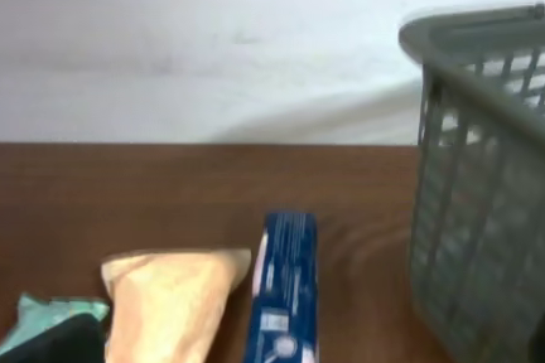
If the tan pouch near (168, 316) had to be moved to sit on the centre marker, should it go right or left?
Right
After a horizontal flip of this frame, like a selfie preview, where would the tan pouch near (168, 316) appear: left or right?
Right
